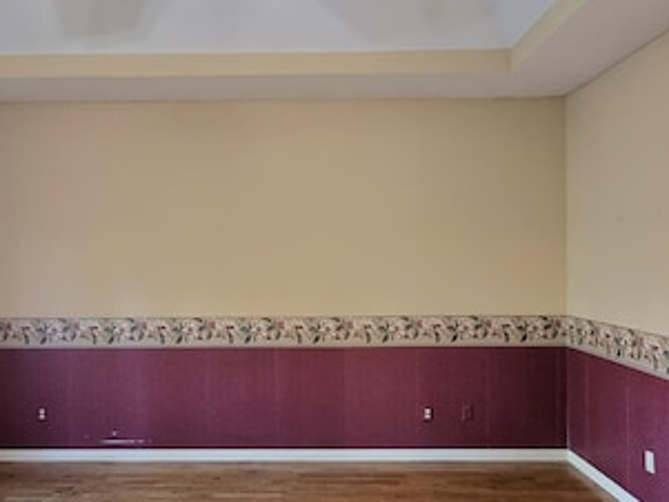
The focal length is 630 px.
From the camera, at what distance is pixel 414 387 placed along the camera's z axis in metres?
4.61

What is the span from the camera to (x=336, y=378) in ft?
15.2

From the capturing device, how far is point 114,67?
388cm

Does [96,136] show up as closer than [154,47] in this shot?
No

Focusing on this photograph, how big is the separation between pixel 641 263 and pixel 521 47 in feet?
4.63

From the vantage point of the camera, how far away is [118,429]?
4.57m

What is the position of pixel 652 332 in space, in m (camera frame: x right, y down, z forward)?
(1.73, 0.45, 3.53)

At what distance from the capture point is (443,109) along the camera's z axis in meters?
4.62

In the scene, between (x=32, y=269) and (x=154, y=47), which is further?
(x=32, y=269)

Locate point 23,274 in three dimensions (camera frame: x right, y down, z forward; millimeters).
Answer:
(-2296, 172, 4569)

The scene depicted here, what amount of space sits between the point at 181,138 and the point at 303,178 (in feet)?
3.07

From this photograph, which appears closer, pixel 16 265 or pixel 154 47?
pixel 154 47

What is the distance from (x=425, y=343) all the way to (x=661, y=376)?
1.60 m

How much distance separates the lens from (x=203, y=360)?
4601mm

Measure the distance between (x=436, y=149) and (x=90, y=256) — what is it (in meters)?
2.64

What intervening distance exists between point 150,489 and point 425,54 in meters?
3.24

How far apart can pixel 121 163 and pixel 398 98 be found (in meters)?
2.06

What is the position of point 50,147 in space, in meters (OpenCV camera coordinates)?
(-2.08, -0.75, 4.57)

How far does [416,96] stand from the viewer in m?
4.54

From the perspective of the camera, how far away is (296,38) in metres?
3.84

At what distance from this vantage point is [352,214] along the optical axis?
461 centimetres
